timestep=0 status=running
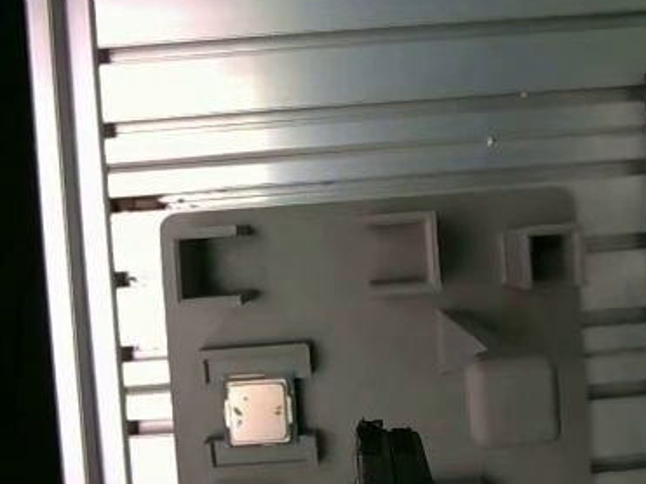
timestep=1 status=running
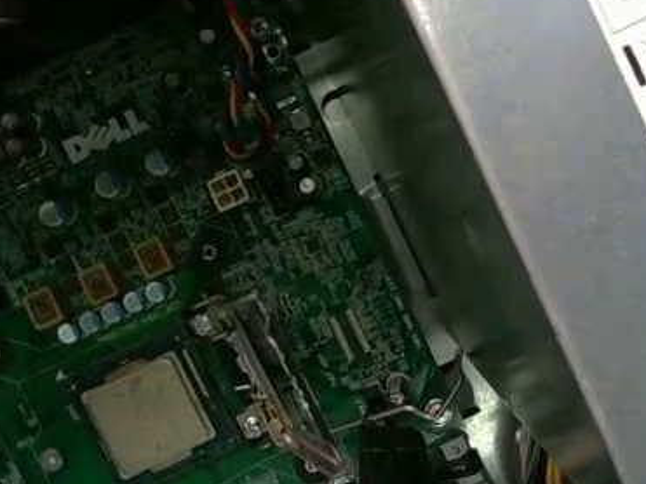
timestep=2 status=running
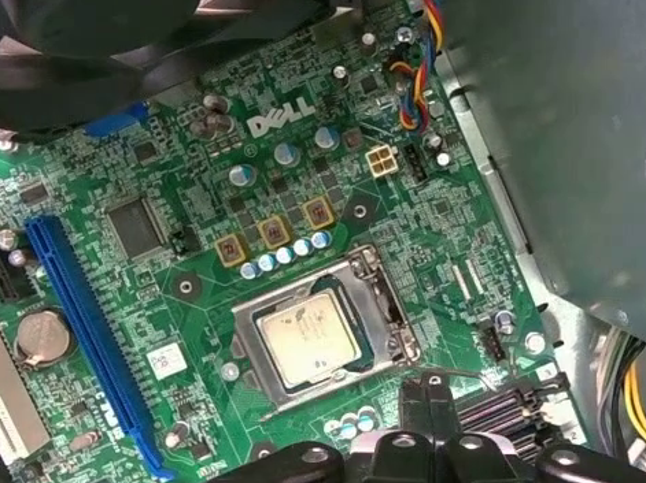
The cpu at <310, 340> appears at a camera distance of 8.4 inches.
